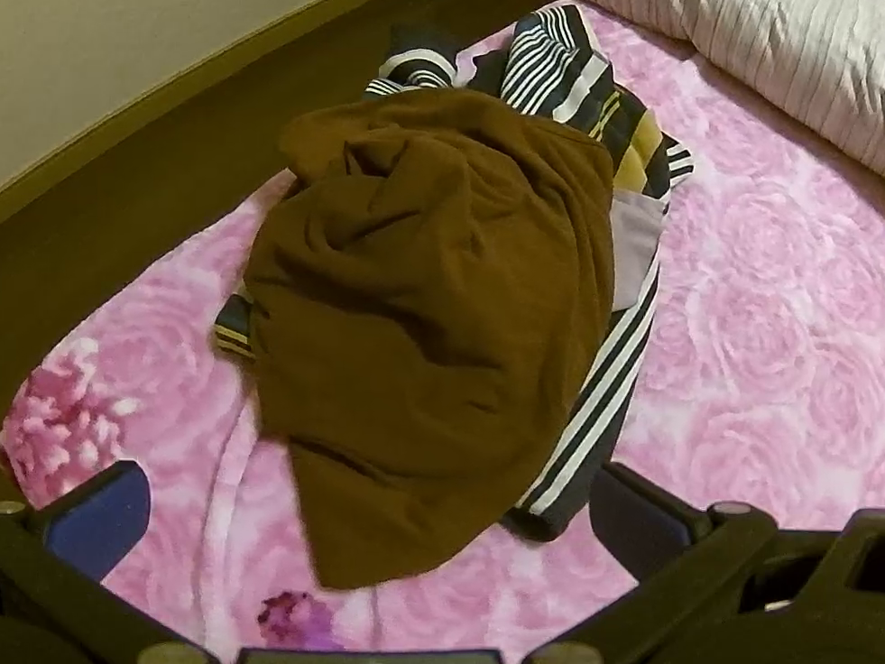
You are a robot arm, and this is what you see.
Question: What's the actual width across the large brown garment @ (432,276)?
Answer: about 23.5 cm

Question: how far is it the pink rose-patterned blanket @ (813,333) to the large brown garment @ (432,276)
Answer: about 39.7 cm

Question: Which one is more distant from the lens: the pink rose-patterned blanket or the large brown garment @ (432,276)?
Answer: the pink rose-patterned blanket

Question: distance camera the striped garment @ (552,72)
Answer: about 55.8 cm

